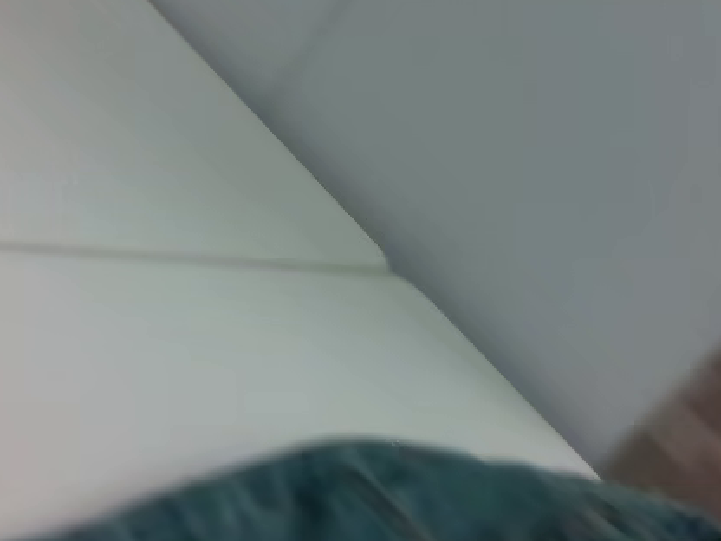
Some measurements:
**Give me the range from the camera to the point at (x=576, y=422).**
around 31.1 inches

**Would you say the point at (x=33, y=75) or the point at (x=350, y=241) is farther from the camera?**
the point at (x=350, y=241)

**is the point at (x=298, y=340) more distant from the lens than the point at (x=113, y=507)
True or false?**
true

